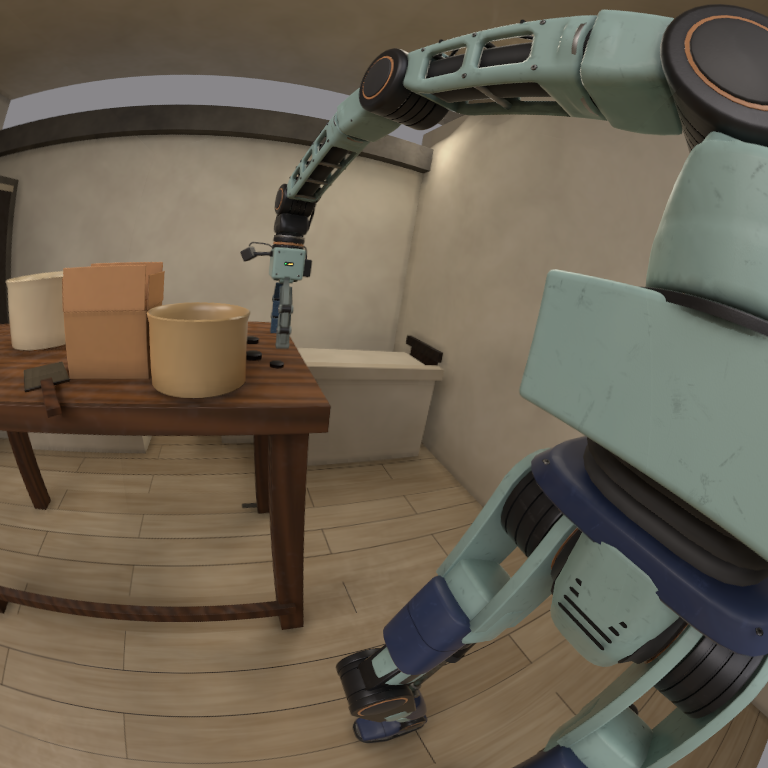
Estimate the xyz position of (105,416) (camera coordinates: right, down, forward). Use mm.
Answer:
(-439, 51, 409)

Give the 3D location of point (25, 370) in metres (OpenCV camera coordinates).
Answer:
(-0.737, -0.028, 0.418)

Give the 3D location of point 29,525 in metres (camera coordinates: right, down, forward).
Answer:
(-1.451, 0.579, 0.752)

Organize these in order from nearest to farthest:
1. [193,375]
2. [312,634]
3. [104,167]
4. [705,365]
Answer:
[705,365]
[193,375]
[312,634]
[104,167]

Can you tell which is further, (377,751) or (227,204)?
(227,204)

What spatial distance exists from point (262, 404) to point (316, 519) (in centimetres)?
97.4

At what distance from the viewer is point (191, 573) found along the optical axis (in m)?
0.915

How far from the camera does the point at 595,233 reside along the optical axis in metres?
0.984

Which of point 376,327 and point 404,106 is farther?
point 376,327

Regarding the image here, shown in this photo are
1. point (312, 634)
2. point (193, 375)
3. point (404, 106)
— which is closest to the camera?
point (404, 106)

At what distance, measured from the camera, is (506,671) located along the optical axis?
29.11 inches

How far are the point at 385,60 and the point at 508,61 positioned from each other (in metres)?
0.167

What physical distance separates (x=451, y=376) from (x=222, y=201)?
5.583 feet

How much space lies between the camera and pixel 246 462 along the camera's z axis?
1609 millimetres

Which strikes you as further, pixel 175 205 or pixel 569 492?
pixel 175 205

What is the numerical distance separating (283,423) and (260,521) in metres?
0.930

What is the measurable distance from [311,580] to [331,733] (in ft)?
1.820

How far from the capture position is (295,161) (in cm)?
173.5

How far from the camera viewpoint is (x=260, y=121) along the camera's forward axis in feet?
4.826

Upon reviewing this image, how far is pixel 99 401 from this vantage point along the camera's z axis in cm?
41.3

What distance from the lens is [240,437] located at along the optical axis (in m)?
1.750

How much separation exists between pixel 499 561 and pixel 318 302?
200.8cm

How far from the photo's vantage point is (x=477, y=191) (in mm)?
1570
